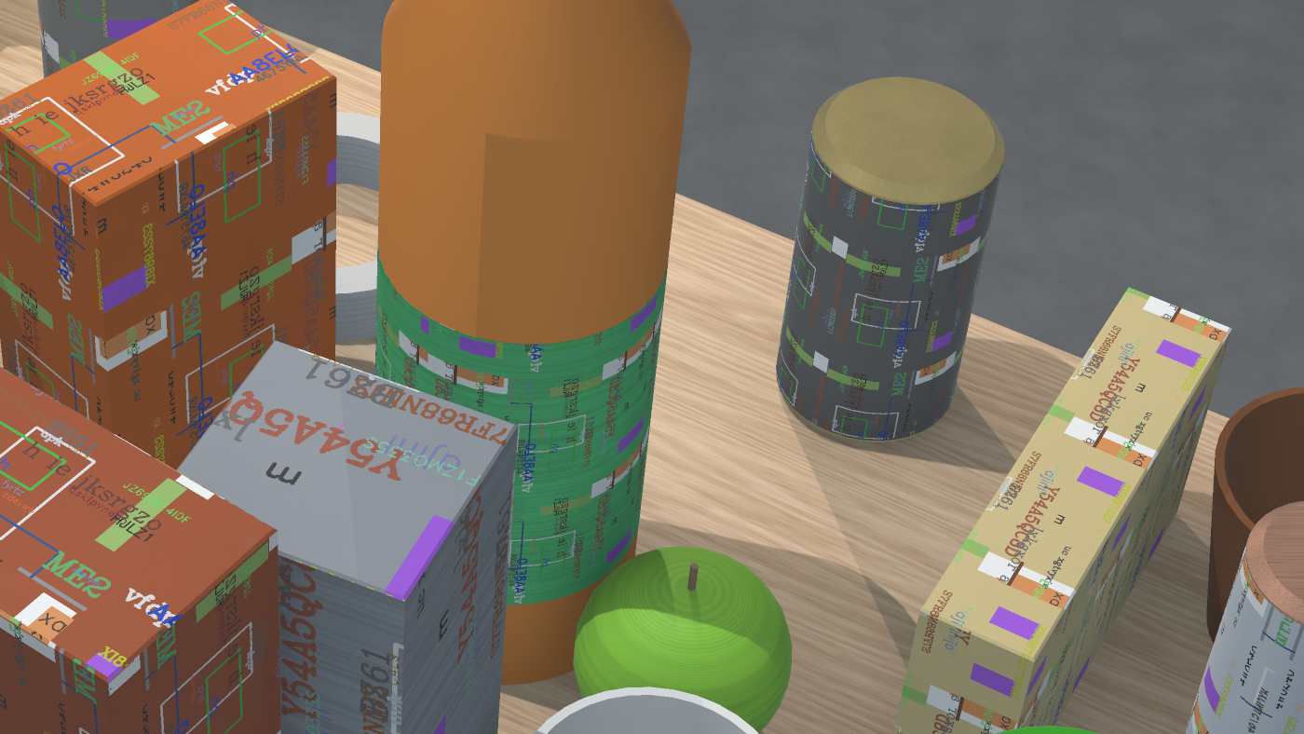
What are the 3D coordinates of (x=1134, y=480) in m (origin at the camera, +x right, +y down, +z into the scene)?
(0.152, 0.036, 0.913)

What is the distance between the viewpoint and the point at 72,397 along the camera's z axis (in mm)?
945

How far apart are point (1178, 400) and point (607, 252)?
0.220 m

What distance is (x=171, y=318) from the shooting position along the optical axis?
0.927 m

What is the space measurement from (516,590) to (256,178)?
155 millimetres

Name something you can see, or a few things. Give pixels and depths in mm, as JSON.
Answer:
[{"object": "can", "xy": [887, 257], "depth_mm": 979}]

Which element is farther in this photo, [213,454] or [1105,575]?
[1105,575]

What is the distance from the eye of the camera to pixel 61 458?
27.93 inches

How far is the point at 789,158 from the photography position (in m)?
2.464

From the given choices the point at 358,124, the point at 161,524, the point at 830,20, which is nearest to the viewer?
the point at 161,524

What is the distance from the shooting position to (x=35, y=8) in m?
1.189

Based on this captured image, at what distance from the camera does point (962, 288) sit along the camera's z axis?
3.288 ft

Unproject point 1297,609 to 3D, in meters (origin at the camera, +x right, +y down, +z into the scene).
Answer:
(0.184, 0.069, 0.824)

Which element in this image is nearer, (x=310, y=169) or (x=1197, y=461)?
(x=310, y=169)

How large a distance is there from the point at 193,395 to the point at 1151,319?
32.1cm

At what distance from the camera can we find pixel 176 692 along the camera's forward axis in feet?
2.272

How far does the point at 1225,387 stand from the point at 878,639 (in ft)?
4.521

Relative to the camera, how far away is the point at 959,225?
975 mm
